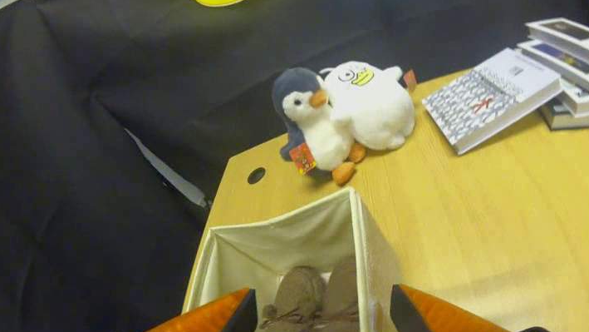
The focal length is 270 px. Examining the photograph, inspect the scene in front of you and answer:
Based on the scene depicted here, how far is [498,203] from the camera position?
30.9cm

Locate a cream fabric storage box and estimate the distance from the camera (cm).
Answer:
[291, 239], 30.8 cm

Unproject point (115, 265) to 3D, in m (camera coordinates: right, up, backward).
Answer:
(-0.569, -0.332, -0.657)

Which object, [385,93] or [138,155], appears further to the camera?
[138,155]

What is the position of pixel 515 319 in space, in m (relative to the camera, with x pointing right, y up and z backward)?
(0.253, -0.200, -0.186)

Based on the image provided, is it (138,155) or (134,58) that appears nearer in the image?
(134,58)

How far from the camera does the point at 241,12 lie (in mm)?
630

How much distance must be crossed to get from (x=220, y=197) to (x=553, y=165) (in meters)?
0.759

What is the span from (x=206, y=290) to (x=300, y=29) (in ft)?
2.326

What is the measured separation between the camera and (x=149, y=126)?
34.61 inches

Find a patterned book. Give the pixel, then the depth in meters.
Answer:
(494, 97), 0.368 meters

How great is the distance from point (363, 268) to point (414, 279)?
0.192 metres

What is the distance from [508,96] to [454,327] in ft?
1.473

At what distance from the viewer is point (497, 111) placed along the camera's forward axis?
0.348 metres

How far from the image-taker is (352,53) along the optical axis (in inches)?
26.89

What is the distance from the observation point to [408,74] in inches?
20.06

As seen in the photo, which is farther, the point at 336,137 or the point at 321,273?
the point at 336,137

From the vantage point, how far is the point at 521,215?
0.274m

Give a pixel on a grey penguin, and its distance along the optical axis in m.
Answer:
[308,122], 0.467 m

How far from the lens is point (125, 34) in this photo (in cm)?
64.9
